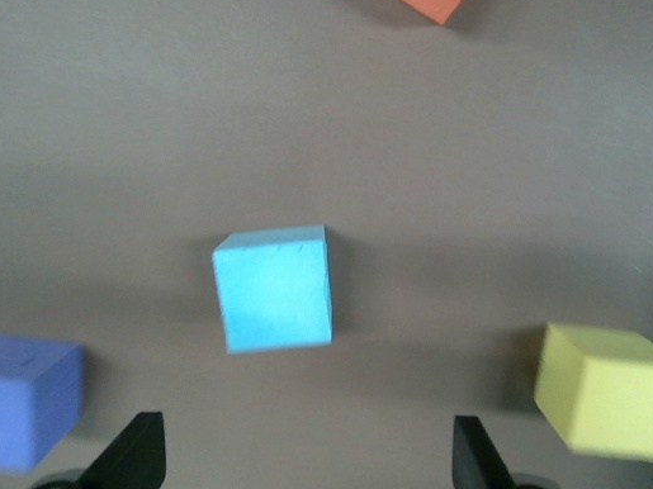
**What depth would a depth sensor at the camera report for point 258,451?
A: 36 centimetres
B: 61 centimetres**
A

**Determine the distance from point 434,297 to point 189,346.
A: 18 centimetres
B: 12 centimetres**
A

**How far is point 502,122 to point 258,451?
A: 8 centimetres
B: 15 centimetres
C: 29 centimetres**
C

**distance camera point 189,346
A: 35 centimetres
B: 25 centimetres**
A

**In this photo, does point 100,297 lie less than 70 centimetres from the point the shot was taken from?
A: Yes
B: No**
A

